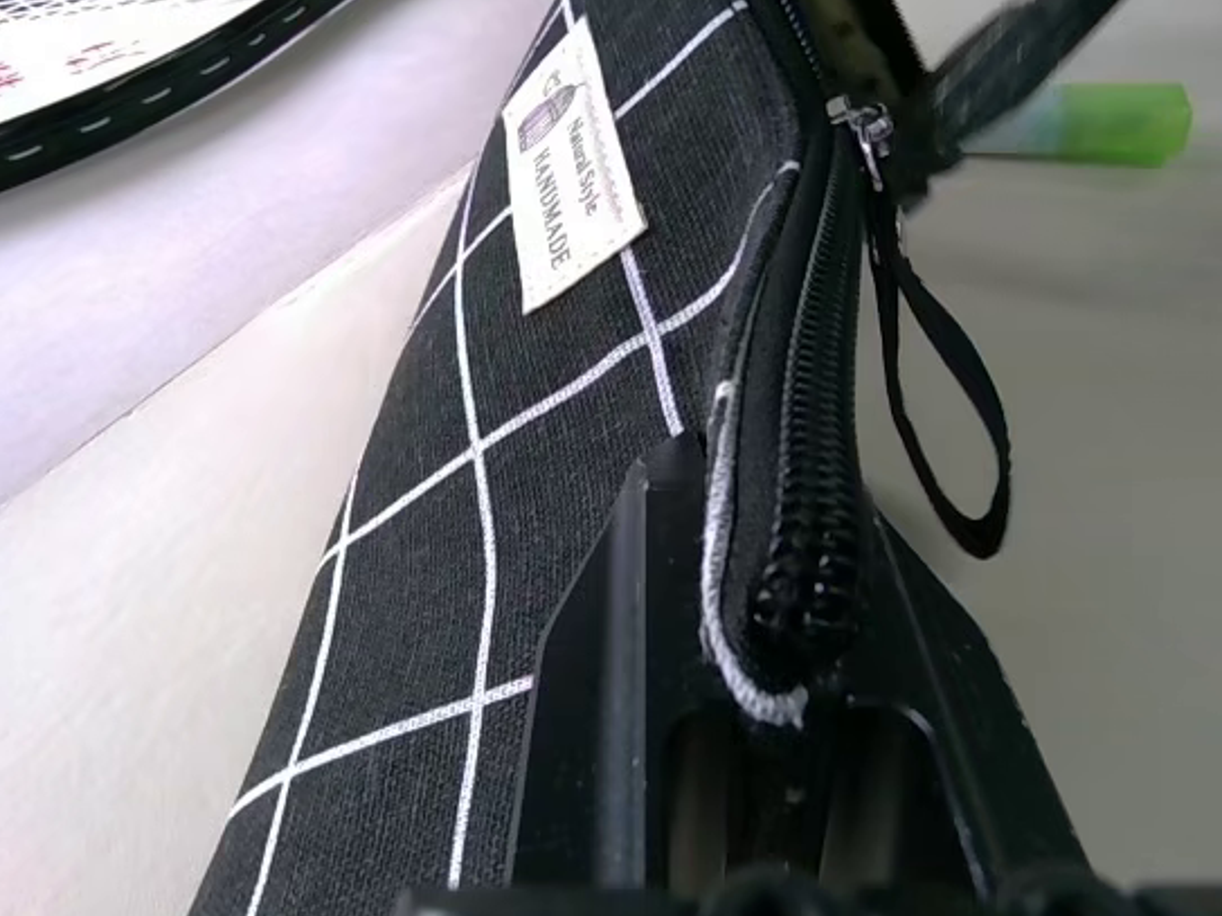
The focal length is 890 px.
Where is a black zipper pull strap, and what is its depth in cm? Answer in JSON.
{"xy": [980, 534], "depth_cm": 16.0}
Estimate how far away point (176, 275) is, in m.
0.230
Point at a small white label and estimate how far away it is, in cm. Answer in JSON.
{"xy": [574, 201], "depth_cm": 15.0}
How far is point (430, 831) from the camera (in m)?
0.108
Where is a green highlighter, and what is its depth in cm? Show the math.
Pixel: (1074, 122)
Opposite edges: (1079, 84), (1079, 160)
Size in pixels = 160 - 84 = 76 px
Real size: about 2.3 cm
Depth = focal length * real size / size in pixels = 890 * 2.3 / 76 = 26.9 cm
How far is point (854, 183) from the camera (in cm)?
10.8
